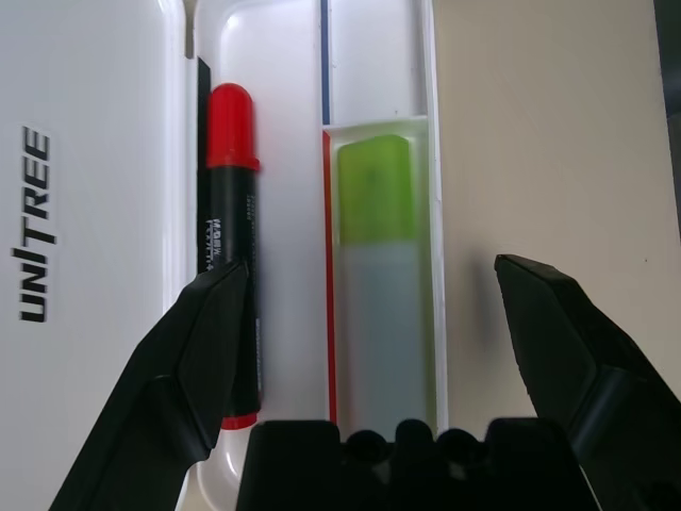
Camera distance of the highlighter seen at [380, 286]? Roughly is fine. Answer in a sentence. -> The highlighter seen at [380, 286] sits about 6 inches away.
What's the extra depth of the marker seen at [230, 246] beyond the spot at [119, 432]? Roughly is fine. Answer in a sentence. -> My estimate is 3 inches.
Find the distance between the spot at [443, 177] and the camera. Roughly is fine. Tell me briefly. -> 6 inches from the camera.
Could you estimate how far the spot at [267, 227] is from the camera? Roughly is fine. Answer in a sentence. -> I'd say 6 inches.
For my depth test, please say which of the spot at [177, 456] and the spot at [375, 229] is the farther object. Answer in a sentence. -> My answer is the spot at [375, 229].
